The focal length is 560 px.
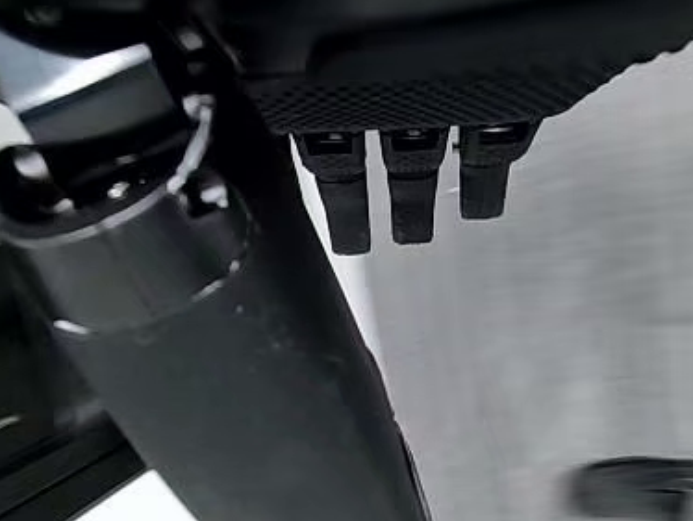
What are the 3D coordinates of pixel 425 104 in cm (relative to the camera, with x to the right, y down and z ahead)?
(1.0, -1.9, 7.1)

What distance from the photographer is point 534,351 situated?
0.60 meters

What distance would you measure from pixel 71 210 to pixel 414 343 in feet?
2.04

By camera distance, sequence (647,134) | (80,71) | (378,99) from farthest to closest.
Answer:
(647,134), (378,99), (80,71)

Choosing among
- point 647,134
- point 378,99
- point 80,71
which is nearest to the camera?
point 80,71

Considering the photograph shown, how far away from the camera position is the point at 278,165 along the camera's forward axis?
6.2cm

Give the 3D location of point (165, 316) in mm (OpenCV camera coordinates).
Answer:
(-17, 5, 54)

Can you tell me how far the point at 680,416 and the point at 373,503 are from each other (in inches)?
23.19

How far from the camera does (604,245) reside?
56.4 centimetres

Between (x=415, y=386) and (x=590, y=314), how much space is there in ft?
0.70

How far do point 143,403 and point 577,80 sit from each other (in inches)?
2.40

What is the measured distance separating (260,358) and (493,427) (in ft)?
2.02

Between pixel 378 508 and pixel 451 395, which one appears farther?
pixel 451 395

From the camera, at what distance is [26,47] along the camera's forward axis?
0.05 meters

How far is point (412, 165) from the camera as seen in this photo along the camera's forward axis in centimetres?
13.2

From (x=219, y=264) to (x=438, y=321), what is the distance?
603mm

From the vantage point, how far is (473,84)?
67 millimetres

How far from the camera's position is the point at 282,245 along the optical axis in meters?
0.06

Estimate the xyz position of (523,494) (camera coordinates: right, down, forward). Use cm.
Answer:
(20.6, 27.0, 61.1)

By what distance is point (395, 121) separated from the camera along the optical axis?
7.7 cm

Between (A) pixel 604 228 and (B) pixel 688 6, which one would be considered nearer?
(B) pixel 688 6

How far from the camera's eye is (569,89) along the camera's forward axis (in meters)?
0.07

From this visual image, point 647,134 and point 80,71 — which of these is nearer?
point 80,71
